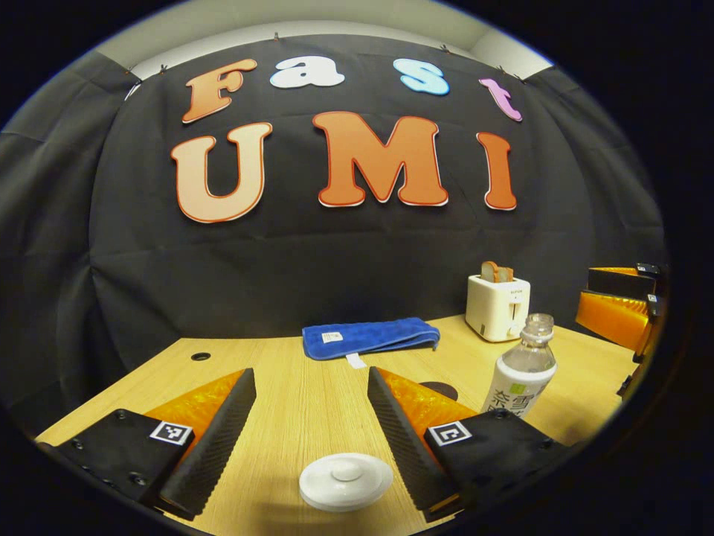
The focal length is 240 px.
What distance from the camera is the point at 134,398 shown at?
22.4 cm

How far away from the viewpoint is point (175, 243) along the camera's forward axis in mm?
509

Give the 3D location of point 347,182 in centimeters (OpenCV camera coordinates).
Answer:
(-1.7, -24.9, 58.0)

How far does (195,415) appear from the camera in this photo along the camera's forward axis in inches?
2.66

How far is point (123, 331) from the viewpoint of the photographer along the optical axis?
1.433ft

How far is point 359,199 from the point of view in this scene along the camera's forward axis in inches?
23.28

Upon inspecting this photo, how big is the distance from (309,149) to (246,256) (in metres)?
0.37

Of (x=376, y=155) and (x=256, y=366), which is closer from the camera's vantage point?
(x=256, y=366)

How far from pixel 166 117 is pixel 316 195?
610 mm

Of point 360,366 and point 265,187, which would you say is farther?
point 265,187

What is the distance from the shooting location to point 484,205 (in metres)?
0.63

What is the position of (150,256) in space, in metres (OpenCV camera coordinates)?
(-0.572, -0.043, 0.483)

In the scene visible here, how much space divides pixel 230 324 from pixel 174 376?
10.08 inches

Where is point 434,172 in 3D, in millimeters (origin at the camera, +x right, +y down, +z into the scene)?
(226, -295, 588)

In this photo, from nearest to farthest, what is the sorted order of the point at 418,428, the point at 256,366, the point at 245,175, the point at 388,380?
the point at 418,428, the point at 388,380, the point at 256,366, the point at 245,175

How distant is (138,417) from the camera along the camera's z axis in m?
0.04

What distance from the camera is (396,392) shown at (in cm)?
11.5

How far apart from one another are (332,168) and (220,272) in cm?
43.2

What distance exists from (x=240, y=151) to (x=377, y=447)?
77.4cm

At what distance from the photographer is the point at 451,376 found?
39.8 centimetres

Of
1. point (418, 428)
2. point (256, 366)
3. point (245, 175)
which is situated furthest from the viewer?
point (245, 175)

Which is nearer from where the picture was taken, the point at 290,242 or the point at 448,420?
the point at 448,420

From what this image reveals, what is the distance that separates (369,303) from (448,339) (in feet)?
0.82
